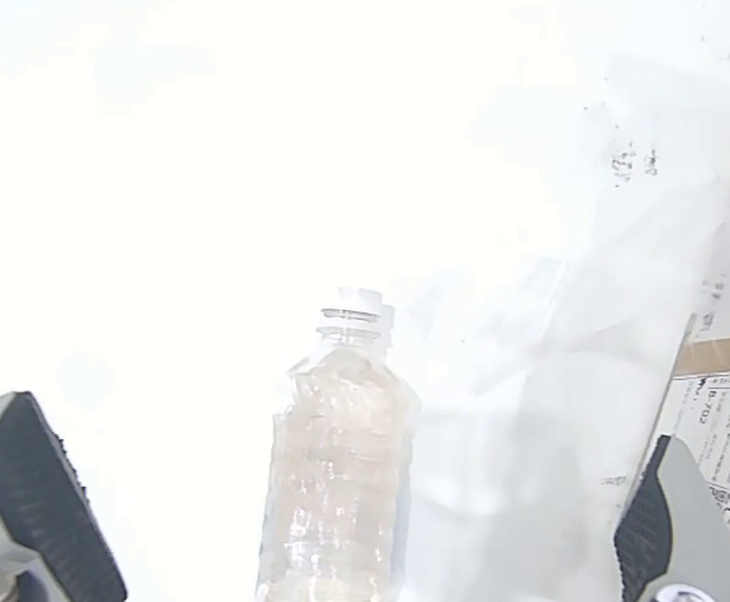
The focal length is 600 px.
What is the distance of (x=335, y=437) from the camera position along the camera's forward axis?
0.798 feet

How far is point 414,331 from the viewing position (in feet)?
1.070

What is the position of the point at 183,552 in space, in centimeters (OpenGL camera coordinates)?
(-10.3, -14.1, -31.8)

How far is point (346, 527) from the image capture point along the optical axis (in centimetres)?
23.7

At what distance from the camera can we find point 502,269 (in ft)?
1.074

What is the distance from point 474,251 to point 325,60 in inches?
5.08

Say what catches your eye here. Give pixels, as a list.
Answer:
- clear bottle [334,522]

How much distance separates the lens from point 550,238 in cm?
32.8

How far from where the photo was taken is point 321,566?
231mm

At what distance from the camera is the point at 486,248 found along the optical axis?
32.9 cm

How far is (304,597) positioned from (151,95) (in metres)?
0.276

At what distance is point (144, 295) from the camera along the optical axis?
33.5 cm

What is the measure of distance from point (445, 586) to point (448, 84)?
27.0 cm

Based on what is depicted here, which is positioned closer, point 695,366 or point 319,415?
point 319,415

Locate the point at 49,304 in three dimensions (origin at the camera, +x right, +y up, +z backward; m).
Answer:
(-0.179, -0.001, -0.338)

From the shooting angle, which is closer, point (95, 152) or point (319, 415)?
point (319, 415)

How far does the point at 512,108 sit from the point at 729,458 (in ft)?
0.667
